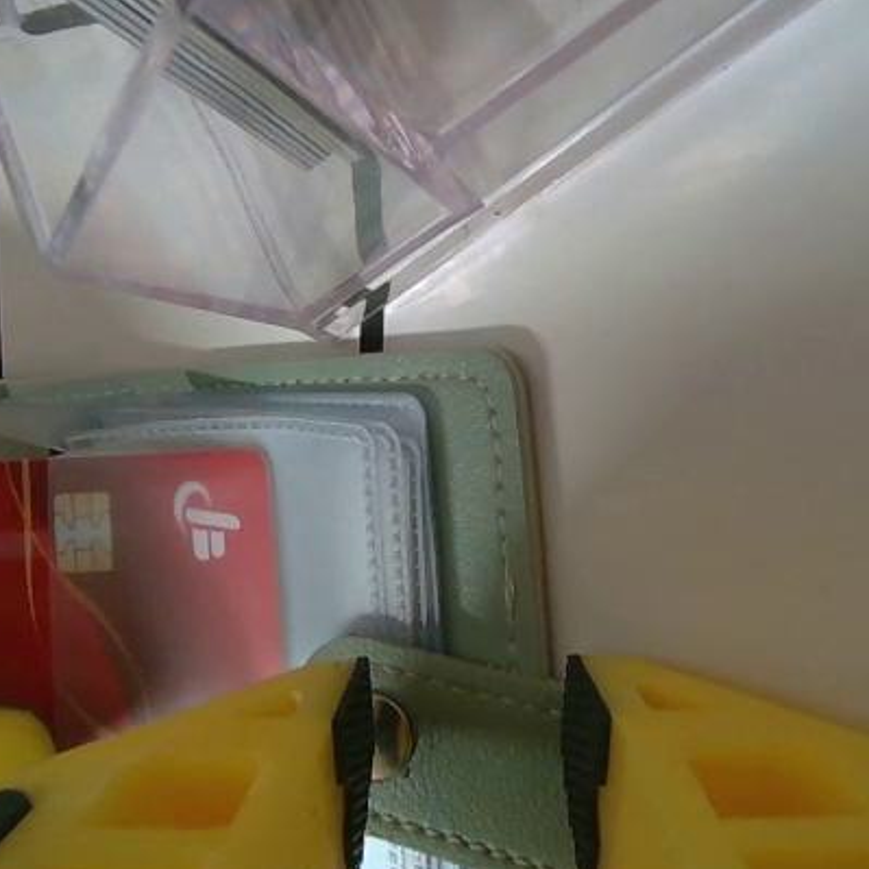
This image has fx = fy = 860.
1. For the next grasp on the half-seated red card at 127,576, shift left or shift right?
left
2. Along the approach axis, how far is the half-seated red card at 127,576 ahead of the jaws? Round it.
approximately 1 in
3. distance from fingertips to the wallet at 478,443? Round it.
approximately 1 in
